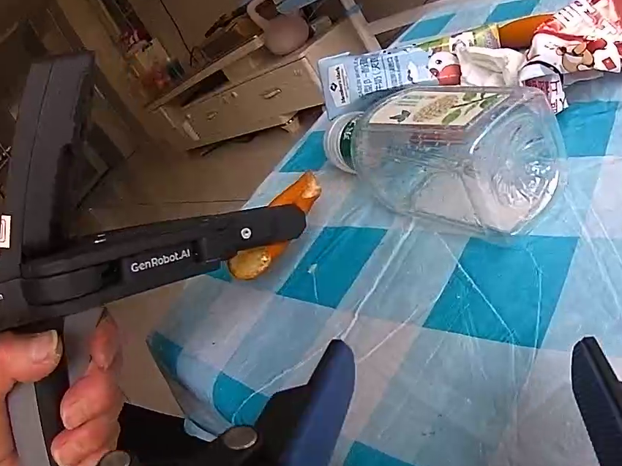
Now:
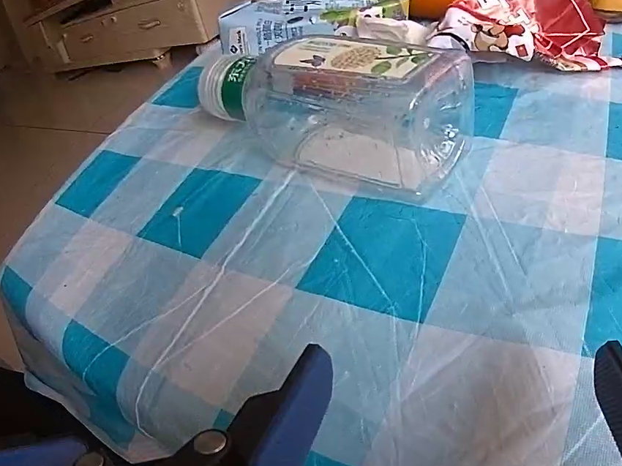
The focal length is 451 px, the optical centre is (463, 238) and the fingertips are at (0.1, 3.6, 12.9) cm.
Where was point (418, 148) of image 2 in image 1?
[501, 191]
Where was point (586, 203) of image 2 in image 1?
out of view
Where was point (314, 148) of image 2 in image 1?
[425, 195]
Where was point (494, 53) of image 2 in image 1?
[585, 71]
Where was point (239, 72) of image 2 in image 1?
[351, 130]
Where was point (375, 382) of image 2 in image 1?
[493, 408]
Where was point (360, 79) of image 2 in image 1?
[430, 131]
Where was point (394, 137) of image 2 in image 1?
[477, 182]
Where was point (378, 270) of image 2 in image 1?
[498, 301]
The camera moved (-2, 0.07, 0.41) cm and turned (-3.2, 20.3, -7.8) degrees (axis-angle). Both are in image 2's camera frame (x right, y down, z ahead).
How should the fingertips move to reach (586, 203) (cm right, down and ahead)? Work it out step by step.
Same point in image 1: out of view, so can't triangulate
Estimated depth ≈ 19.2 cm
Right of the camera ≈ 5.4 cm
Down from the camera ≈ -1.6 cm
From the fingertips = (right, down, depth) − fingertips = (5.4, -1.6, 19.2) − (0.1, 3.6, 12.9) = (5.3, -5.2, 6.3) cm
Would the fingertips close on that exact spot? no
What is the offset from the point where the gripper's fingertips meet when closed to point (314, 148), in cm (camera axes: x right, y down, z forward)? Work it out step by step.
Same point in image 1: (425, 195)
Lens distortion: too large to triangulate
Estimated depth ≈ 19.0 cm
Right of the camera ≈ -6.6 cm
Down from the camera ≈ -4.0 cm
From the fingertips = (right, down, depth) − fingertips = (-6.6, -4.0, 19.0) − (0.1, 3.6, 12.9) = (-6.7, -7.6, 6.1) cm
Would the fingertips close on that exact spot? no
